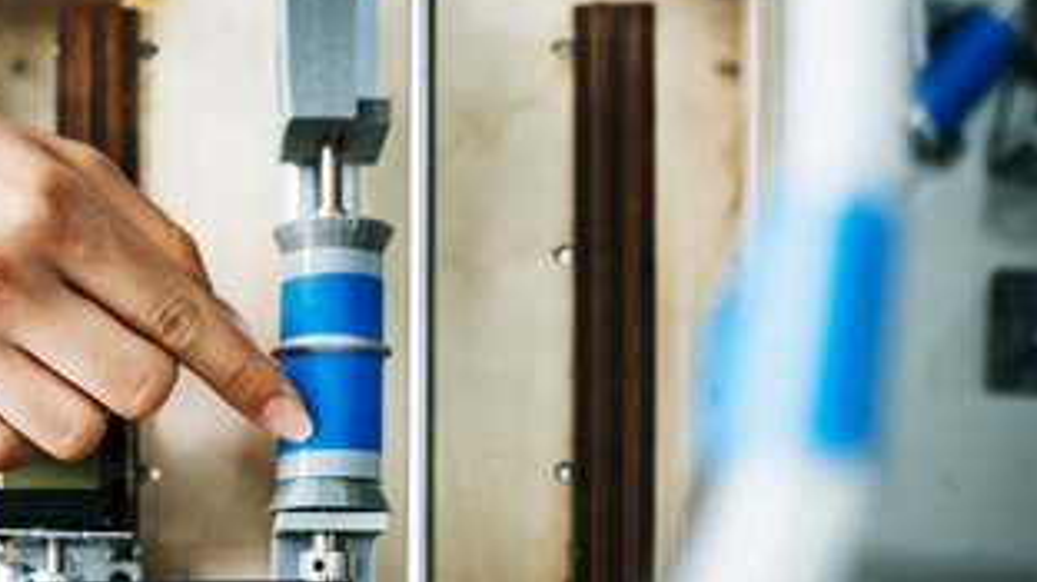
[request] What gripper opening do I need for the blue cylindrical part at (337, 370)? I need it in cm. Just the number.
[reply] 3.1
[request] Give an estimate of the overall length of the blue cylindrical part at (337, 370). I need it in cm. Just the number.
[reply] 5.7
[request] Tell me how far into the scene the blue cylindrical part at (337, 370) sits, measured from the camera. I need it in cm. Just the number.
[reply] 92.3
